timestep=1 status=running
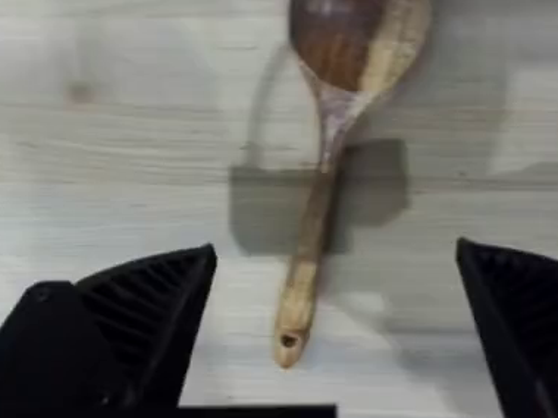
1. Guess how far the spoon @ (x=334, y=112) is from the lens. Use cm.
28.5 centimetres.
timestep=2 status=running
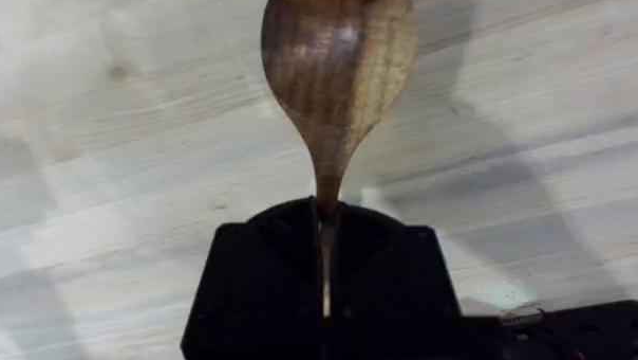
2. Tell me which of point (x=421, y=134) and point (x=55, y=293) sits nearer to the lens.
Point (x=421, y=134).
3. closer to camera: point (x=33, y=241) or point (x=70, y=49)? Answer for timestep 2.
Point (x=70, y=49).
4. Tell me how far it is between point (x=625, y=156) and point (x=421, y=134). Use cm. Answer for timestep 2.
14.7 centimetres.
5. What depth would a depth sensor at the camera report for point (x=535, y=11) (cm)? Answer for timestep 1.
26.1 centimetres.
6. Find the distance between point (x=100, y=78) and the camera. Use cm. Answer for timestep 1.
30.4 centimetres.
